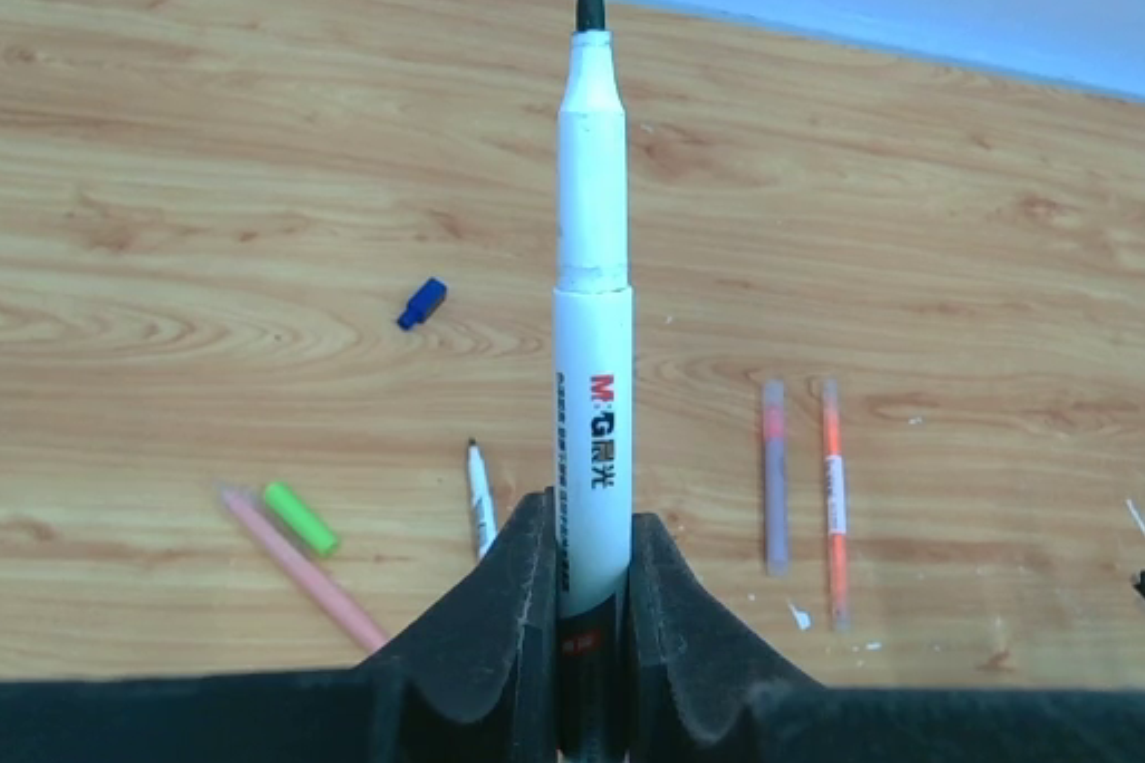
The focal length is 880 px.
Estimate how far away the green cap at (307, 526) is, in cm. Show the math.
Actual span ≈ 4.4 cm
Opposite edges: (267, 486), (331, 551)
Apparent span = √((331 - 267)² + (551 - 486)²) = 91 px
Depth = focal length × actual span / apparent span = 880 × 4.4 / 91 = 42.5 cm
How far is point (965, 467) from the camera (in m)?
0.533
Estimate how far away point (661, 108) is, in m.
0.623
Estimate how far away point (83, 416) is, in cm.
41.9
